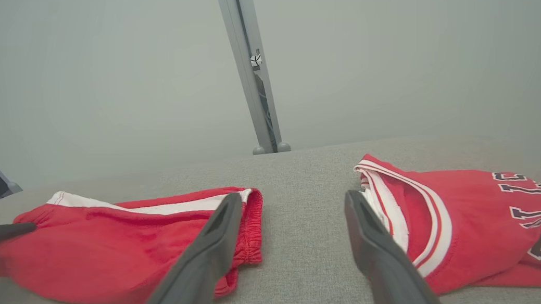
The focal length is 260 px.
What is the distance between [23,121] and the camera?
0.816 meters

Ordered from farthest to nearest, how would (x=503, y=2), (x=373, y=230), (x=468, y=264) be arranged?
(x=503, y=2)
(x=468, y=264)
(x=373, y=230)

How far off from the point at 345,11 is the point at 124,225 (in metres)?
0.578

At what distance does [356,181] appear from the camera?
0.339 metres

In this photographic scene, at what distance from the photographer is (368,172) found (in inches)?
11.61

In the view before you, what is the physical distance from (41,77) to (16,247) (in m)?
0.641

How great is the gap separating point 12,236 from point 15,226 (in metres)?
0.011

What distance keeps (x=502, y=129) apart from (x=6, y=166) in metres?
1.580

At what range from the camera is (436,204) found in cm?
23.4

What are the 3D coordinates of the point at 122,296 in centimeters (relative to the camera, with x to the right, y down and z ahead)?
(-13.2, 13.0, 23.5)

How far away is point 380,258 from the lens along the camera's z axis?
0.071 metres

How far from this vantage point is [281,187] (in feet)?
1.176

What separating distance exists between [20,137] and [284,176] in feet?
3.120

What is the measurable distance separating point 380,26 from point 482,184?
449 mm

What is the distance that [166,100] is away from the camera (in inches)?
28.38

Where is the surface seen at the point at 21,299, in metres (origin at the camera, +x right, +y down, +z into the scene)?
(-0.274, 0.162, 0.285)

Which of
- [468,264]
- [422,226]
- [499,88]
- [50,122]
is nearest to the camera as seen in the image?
[468,264]

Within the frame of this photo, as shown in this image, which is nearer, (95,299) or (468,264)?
(468,264)

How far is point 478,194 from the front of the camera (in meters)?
0.233

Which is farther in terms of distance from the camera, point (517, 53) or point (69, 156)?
point (69, 156)

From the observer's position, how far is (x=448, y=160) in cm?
35.2

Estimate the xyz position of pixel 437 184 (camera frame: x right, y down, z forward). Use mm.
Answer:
(176, 35, 259)

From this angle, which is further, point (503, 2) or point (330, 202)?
point (503, 2)
